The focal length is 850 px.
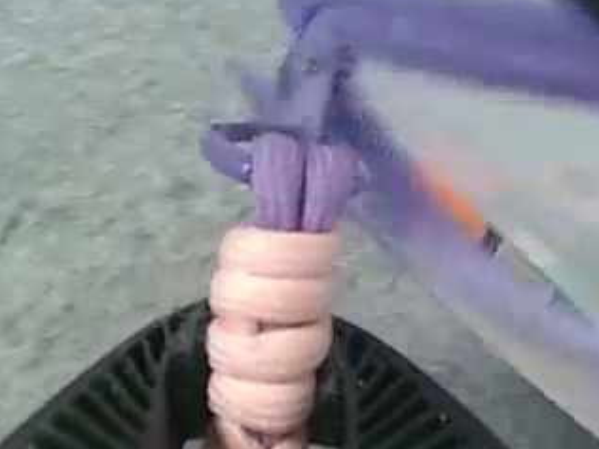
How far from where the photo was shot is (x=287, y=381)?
10.7 centimetres

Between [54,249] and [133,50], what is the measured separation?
0.431 ft

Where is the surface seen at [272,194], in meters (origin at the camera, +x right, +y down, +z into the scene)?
(-0.004, -0.004, 0.115)

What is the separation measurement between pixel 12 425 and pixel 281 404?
229 millimetres

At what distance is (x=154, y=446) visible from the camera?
0.101 m

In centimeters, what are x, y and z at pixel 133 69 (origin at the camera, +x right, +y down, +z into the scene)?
(-8.4, -7.9, 43.0)

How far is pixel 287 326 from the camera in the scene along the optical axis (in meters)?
0.109

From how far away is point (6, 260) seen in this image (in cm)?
35.5

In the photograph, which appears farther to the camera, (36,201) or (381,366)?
(36,201)

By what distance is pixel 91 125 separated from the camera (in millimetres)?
404

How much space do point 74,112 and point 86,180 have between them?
4.8 centimetres

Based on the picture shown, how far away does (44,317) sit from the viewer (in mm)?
335

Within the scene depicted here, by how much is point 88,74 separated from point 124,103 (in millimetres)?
32

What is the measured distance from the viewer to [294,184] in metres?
0.116

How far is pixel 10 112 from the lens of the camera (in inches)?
16.31

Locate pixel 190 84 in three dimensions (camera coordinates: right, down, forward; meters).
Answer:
(-0.054, -0.069, 0.419)

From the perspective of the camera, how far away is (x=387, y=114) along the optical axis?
397mm

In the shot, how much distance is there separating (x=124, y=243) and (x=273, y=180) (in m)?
0.251

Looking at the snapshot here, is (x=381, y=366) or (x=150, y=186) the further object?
(x=150, y=186)

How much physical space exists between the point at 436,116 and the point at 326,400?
30.0 cm
